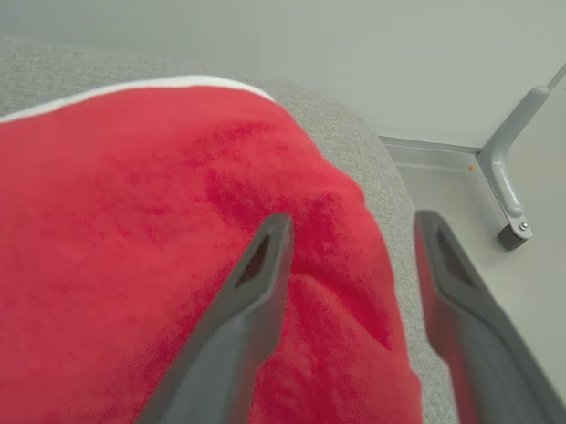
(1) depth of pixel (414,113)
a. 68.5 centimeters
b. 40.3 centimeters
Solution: a.
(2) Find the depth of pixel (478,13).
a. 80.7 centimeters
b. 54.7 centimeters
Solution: b.
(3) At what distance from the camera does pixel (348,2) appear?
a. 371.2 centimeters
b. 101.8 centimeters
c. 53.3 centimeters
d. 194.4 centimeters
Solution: c.
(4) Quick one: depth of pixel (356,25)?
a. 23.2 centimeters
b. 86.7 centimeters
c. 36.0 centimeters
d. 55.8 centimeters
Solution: d.
